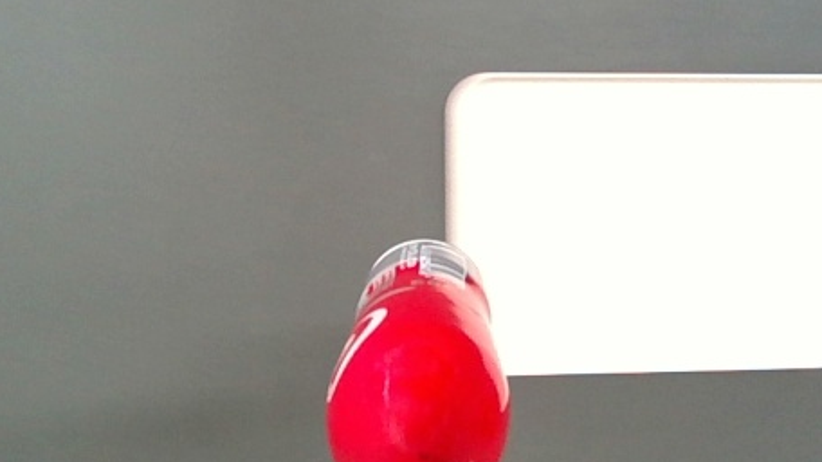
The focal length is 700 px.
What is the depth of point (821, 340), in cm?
64.7
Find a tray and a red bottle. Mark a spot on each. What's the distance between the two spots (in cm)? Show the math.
Tray: at (675, 224), depth ≈ 62.1 cm
Red bottle: at (417, 379), depth ≈ 16.6 cm
Gap across the image ≈ 22.1 cm
Depth gap = 62.1 - 16.6 = 45.5 cm
Straight-line distance = sqrt(gap across the image^2 + depth gap^2) = sqrt(22.1^2 + 45.5^2) = 50.6 cm
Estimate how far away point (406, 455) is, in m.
0.150
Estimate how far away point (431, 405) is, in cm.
16.2
